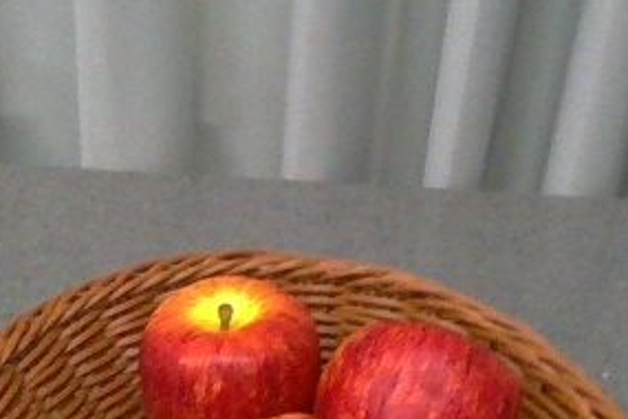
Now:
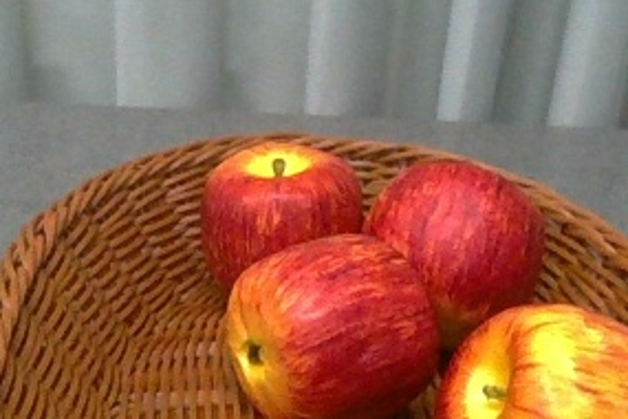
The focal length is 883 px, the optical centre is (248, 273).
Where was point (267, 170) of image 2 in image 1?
[212, 318]
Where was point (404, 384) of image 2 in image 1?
out of view
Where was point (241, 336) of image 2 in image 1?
out of view
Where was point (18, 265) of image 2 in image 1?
out of view
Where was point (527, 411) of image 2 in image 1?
out of view
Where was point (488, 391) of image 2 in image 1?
out of view
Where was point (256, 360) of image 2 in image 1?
out of view
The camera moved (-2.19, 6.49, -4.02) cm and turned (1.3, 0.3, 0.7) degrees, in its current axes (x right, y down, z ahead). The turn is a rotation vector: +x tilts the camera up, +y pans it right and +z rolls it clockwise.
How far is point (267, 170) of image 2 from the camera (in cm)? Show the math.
Match in image 1: (212, 318)
Lens distortion: small
With the camera's turn undone = (212, 318) rotated by (-1.3, -0.3, -0.7) degrees = (208, 339)
Shift in y = 339 - 170 = 169 px
Pixels from centre = 339 - 273 = 66 px
Depth = (focal length × move down - pixels from centre × move ahead) / shift = (883 × 6.49 - 66 × (-4.02)) / 169 = (5730.67 - (-265.32)) / 169 = 5995.99 / 169 = 35.5 cm
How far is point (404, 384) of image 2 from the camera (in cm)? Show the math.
Match in image 1: out of view, so can't triangulate
Estimated depth ≈ 28.7 cm
